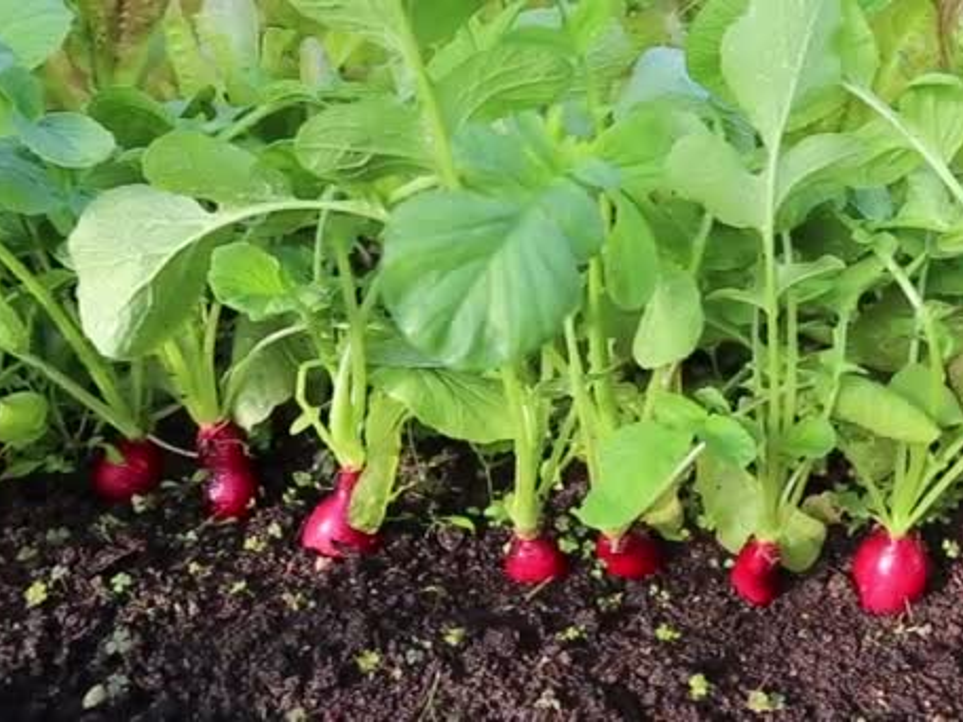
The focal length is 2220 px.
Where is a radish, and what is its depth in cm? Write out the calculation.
Location: (227, 469)
Edges: (218, 423), (235, 518)
Span in pixels = √((235 - 218)² + (518 - 423)²) = 97 px
Real span ≈ 3.8 cm
Distance = focal length · real span / span in pixels = 2220 · 3.8 / 97 = 87.0 cm
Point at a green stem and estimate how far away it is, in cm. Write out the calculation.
Location: (429, 104)
Edges: (402, 13), (455, 186)
Span in pixels = √((455 - 402)² + (186 - 13)²) = 181 px
Real span ≈ 5.5 cm
Distance = focal length · real span / span in pixels = 2220 · 5.5 / 181 = 67.5 cm
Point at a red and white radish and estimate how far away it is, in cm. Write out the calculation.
Location: (890, 573)
Edges: (879, 613), (900, 537)
Span in pixels = √((900 - 879)² + (613 - 537)²) = 79 px
Real span ≈ 2.9 cm
Distance = focal length · real span / span in pixels = 2220 · 2.9 / 79 = 81.5 cm
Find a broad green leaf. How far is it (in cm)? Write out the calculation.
Location: (486, 271)
Edges: (385, 305), (602, 231)
Span in pixels = √((602 - 385)² + (305 - 231)²) = 229 px
Real span ≈ 6.4 cm
Distance = focal length · real span / span in pixels = 2220 · 6.4 / 229 = 62.0 cm
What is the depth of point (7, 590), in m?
0.836
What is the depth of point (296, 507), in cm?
88.2
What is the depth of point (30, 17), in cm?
75.0
